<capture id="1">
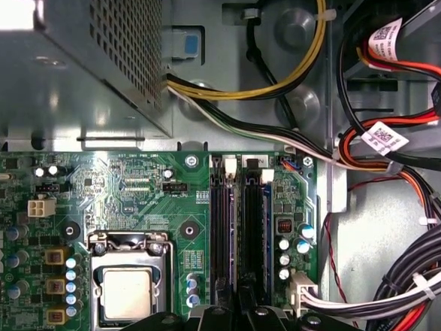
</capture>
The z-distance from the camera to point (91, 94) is 84 millimeters.
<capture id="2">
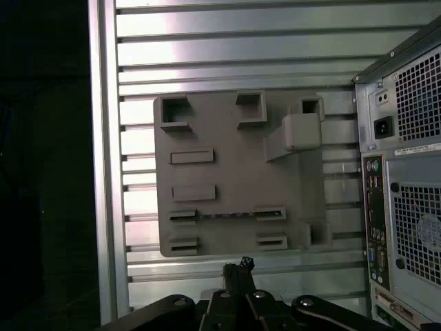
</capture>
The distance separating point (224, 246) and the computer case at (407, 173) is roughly 219 millimeters.
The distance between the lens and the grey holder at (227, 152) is 356 millimeters.
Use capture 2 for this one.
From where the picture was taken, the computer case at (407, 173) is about 266 millimeters away.
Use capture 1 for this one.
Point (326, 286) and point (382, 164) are 87 millimeters apart.
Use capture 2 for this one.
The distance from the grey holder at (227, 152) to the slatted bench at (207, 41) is 161 millimeters.
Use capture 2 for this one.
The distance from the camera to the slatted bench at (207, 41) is 380 millimeters.
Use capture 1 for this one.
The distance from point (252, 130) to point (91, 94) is 117 millimeters.
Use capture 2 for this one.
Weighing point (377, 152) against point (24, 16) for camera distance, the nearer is point (377, 152).
